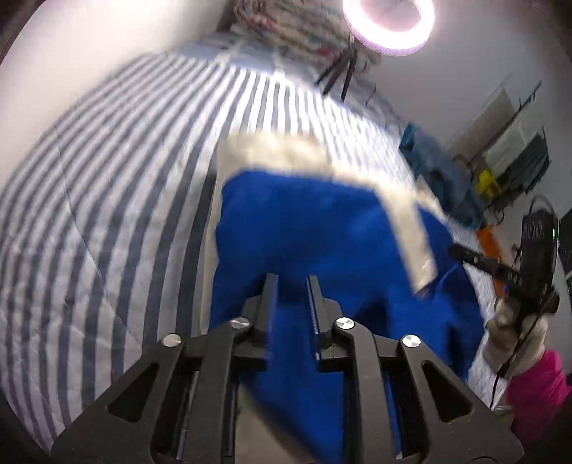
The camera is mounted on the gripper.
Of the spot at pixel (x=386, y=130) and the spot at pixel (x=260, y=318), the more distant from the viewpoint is the spot at pixel (x=386, y=130).
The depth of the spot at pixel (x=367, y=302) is 130 mm.
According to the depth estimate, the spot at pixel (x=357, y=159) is 337 mm from the camera.
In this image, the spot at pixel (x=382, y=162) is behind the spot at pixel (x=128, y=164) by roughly 230 mm.
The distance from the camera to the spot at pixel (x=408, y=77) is 1250 mm.
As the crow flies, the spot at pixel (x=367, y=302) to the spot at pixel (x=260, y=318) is 83 mm.
